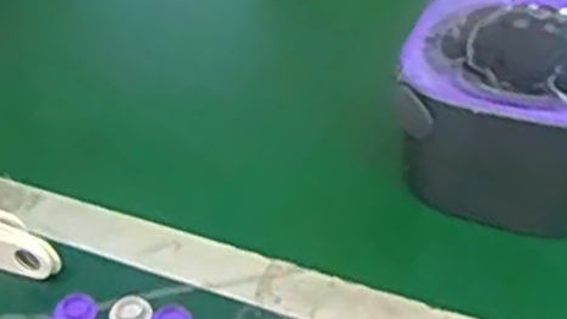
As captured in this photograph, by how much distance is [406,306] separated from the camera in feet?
1.753

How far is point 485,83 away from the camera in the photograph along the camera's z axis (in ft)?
1.804

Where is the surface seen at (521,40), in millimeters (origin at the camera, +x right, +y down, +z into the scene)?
(146, -74, 575)

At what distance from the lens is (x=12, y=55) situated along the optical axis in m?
0.945

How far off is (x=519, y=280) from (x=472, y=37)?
0.575 ft

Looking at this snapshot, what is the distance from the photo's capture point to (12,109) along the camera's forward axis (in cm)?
95.0

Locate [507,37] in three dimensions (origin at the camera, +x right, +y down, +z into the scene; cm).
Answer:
(13.9, -7.7, 57.8)

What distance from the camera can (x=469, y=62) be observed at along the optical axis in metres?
0.566

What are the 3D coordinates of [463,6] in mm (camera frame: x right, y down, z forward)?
(119, -102, 610)

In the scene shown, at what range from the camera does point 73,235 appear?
0.594 metres

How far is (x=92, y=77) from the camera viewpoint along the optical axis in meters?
1.010

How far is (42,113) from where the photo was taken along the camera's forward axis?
97.7 centimetres

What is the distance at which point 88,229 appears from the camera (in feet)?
1.960
